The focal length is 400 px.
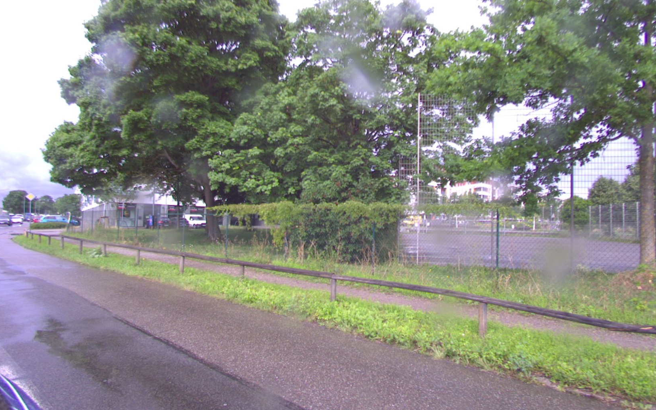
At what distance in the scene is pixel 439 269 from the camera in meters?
13.3

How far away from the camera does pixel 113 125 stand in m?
21.6

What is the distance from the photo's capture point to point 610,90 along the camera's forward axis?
7219mm

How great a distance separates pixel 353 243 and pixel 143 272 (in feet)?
20.8

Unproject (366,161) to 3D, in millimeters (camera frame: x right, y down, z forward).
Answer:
(1438, -1552, 14615)

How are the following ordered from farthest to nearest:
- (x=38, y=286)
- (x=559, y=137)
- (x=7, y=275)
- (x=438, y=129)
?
(x=438, y=129), (x=559, y=137), (x=7, y=275), (x=38, y=286)

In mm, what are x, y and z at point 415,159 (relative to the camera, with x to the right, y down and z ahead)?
(3131, -1576, 14226)

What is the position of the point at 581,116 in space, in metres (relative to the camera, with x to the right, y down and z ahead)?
(6.22, -2.11, 9.61)

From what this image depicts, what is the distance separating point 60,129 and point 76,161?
13.6 ft

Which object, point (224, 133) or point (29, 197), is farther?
point (29, 197)

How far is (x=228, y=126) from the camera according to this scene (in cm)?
1759

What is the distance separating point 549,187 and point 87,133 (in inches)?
852

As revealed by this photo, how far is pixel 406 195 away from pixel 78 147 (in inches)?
664

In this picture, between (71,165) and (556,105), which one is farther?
(71,165)

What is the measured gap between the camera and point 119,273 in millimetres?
10719

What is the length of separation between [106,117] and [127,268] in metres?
10.1

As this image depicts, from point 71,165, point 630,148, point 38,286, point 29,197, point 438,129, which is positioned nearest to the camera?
point 38,286

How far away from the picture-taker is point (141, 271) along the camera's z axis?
10211 millimetres

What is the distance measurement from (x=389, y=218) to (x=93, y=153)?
1726 centimetres

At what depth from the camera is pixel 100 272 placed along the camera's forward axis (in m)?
11.3

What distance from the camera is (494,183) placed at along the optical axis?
434 inches

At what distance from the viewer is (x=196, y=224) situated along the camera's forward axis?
51.7m
